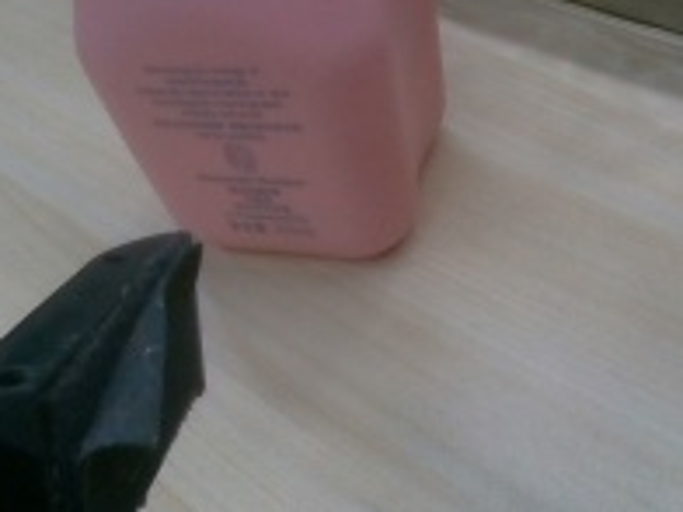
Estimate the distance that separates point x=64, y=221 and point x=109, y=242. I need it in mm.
20 mm

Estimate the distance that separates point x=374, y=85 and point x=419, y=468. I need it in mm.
81 mm

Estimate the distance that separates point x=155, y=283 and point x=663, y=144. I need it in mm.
162 mm

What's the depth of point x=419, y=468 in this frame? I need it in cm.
16.1 cm

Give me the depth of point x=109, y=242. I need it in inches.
8.8 in

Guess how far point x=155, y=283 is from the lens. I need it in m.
0.087 m

